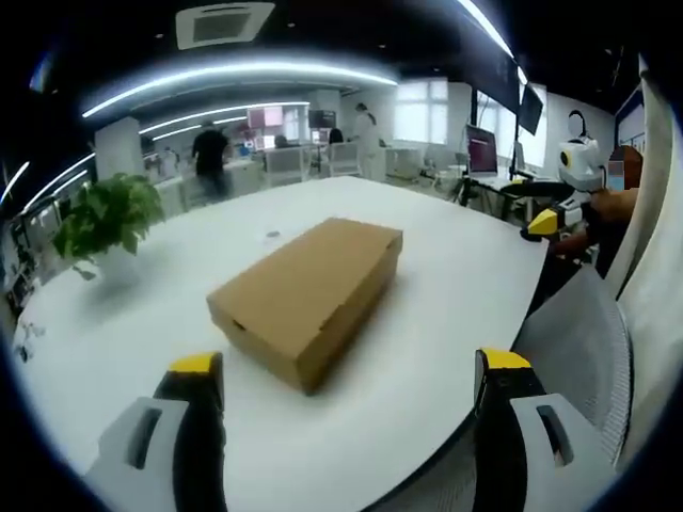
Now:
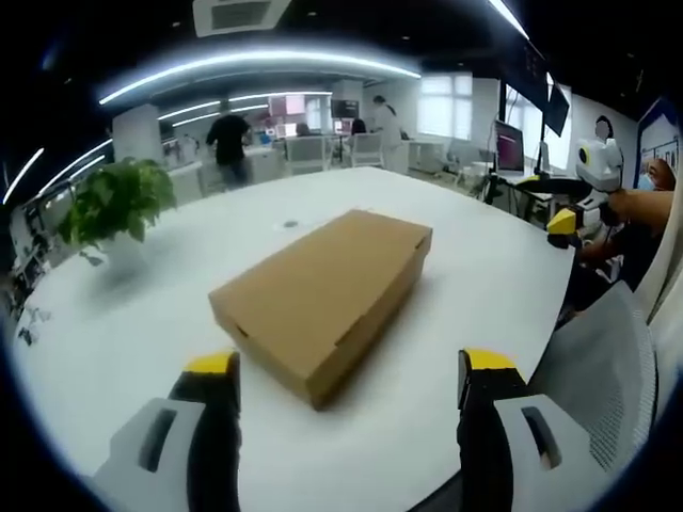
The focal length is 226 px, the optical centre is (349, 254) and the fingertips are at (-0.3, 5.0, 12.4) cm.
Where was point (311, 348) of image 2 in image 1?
[298, 333]
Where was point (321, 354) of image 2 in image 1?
[308, 338]
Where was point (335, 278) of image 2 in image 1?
[316, 277]
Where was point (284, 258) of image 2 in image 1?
[269, 264]
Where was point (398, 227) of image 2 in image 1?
[372, 231]
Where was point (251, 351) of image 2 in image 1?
[243, 345]
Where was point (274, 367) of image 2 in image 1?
[266, 356]
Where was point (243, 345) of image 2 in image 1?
[236, 339]
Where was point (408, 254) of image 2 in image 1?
[380, 253]
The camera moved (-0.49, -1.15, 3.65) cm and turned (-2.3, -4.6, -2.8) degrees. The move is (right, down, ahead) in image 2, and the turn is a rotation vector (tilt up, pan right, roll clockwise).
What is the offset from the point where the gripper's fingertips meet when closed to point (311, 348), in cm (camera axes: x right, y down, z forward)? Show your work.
In image 1: (298, 333)
Lens distortion: small
Corrected for the turn = (298, 333) rotated by (2.3, 4.6, 2.8) degrees = (314, 320)
Shift in y = 320 - 348 = -28 px
Pixels from centre = 320 - 254 = 66 px
Depth = (focal length · move down - pixels from centre · move ahead) / shift = (226 · (-1.15) - 66 · 3.65) / (-28) = (-259.9 - 240.9) / (-28) = -500.8 / (-28) = 17.9 cm
Right of the camera ≈ -3.3 cm
Down from the camera ≈ 8.0 cm
Offset = (right, down, depth) - fingertips = (-3.3, 8.0, 17.9) - (-0.3, 5.0, 12.4) = (-3.0, 3.0, 5.5) cm
Between the fingers? no
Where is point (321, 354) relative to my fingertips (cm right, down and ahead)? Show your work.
In image 1: (308, 338)
Lens distortion: too large to triangulate
Depth by eye ≈ 16.5 cm
Right of the camera ≈ -2.2 cm
Down from the camera ≈ 7.9 cm
Offset = (right, down, depth) - fingertips = (-2.2, 7.9, 16.5) - (-0.3, 5.0, 12.4) = (-1.9, 2.9, 4.1) cm
Between the fingers? no
